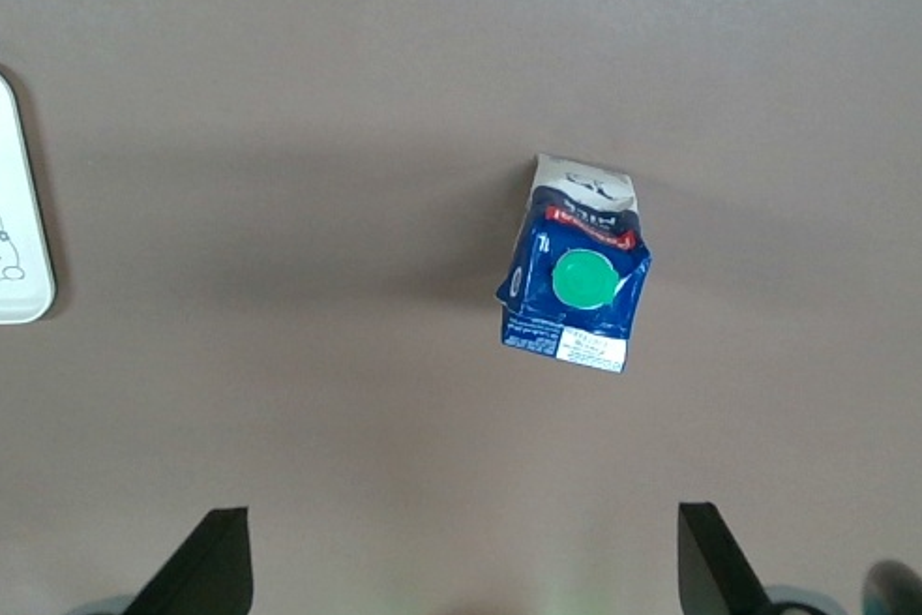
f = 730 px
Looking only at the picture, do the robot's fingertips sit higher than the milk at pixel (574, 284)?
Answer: No
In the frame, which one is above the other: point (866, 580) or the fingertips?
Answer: The fingertips
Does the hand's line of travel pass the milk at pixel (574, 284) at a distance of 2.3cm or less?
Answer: No
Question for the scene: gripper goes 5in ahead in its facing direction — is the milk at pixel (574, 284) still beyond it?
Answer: Yes
